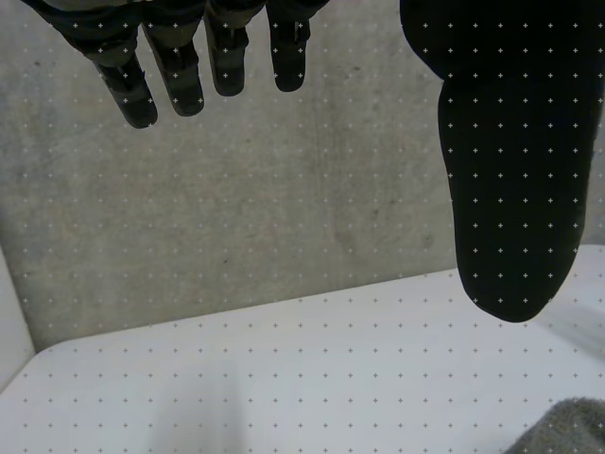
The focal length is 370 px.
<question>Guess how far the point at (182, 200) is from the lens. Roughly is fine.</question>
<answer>approx. 661 mm</answer>
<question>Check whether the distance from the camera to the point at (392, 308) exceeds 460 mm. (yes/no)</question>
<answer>yes</answer>
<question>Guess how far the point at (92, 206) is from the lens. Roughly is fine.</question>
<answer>approx. 633 mm</answer>
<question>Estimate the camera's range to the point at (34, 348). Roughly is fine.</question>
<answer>approx. 649 mm</answer>
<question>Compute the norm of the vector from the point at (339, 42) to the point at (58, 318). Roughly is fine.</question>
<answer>approx. 707 mm</answer>
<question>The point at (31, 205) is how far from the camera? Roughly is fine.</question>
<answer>approx. 614 mm</answer>
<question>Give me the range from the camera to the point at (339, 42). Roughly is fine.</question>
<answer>approx. 653 mm</answer>
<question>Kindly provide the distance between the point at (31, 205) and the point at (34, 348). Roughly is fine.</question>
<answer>approx. 253 mm</answer>
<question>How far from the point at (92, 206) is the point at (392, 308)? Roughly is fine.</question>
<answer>approx. 555 mm</answer>
